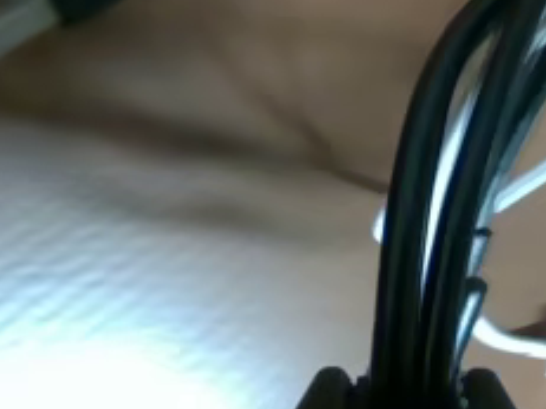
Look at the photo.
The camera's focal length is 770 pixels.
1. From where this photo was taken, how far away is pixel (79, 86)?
13.6 cm
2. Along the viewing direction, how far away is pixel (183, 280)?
15.5 cm
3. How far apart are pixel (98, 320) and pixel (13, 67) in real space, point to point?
4.8 cm
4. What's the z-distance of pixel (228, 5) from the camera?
14.5 cm
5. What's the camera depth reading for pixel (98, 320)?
14.9 cm
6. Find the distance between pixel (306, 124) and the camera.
16.0 cm
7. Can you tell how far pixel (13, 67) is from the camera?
13.0 cm
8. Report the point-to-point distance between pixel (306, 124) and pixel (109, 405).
6.5 cm
